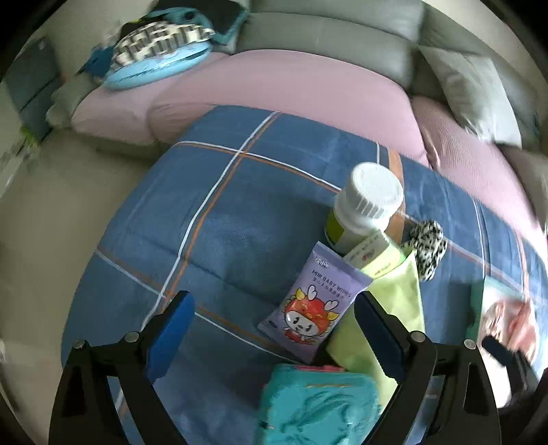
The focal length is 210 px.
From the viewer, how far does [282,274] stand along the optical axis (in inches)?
8.31

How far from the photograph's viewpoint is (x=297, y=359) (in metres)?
0.176

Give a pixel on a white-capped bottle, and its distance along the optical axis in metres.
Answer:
(366,212), 0.155 metres

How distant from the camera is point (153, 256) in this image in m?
0.213

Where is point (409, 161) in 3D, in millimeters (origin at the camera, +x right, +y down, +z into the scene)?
(243, -132, 301)

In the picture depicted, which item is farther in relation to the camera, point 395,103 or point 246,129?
point 395,103

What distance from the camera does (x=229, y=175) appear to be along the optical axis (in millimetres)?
259

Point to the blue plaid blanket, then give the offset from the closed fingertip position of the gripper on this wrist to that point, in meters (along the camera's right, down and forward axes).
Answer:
[240, 212], offset (-0.037, -0.061, 0.106)

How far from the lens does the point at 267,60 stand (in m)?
0.508

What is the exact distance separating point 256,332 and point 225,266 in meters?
0.074

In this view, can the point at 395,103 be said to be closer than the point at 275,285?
No

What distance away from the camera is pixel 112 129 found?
56.2 cm

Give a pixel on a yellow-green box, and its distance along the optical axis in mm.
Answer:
(375, 255), 164 mm

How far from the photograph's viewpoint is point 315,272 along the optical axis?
0.179 metres

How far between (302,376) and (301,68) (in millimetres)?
679

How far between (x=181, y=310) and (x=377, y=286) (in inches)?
7.09

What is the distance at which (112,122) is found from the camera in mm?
532

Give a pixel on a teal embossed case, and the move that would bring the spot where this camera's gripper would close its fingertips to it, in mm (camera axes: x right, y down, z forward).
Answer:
(319, 407), offset (28, 71, -36)

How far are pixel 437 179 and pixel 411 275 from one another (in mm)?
230

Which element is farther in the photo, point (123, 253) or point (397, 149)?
point (397, 149)

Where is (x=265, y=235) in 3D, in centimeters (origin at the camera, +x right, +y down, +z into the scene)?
(-0.8, 0.0, 22.8)
